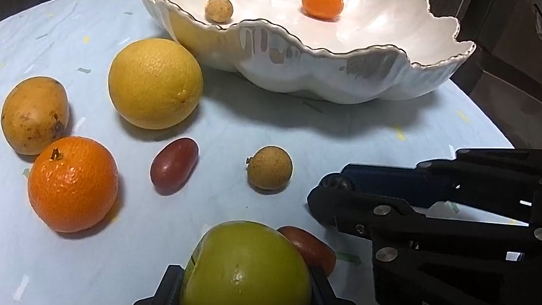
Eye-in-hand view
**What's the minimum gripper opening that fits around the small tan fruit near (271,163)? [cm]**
about 2.3 cm

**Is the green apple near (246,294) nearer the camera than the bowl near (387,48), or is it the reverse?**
the green apple

